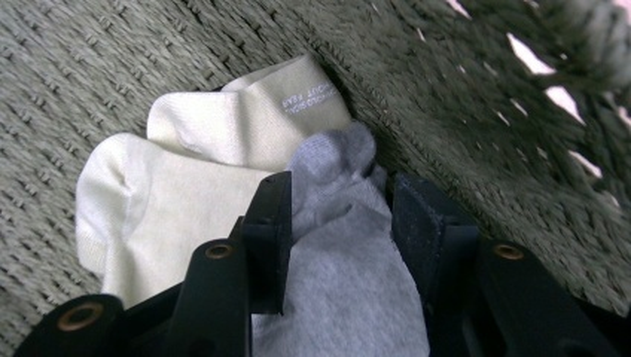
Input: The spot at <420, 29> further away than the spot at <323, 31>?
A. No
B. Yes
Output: A.
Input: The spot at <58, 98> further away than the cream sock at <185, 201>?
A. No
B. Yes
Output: B.
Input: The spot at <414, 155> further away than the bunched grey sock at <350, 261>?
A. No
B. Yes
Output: B.
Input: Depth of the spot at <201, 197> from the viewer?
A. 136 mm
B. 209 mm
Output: A.
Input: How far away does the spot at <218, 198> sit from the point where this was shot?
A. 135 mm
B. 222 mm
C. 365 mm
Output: A.
